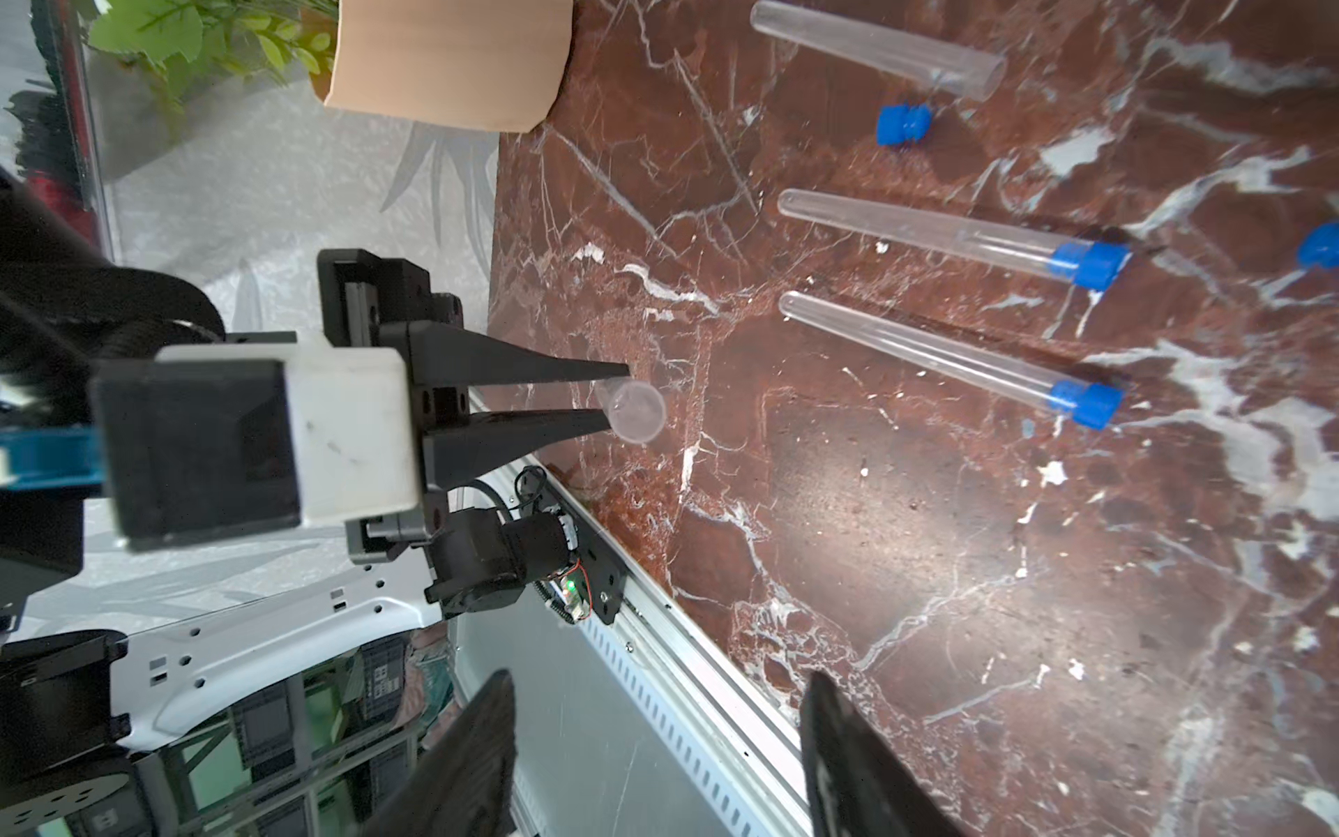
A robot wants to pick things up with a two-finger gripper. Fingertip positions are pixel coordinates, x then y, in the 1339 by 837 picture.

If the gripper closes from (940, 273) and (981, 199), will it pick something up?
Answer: Yes

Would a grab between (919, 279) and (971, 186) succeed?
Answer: Yes

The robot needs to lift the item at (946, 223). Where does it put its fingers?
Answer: [[900, 268], [932, 186]]

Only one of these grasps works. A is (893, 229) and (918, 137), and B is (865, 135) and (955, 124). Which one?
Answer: B

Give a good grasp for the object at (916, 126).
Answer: [[899, 172], [916, 84]]

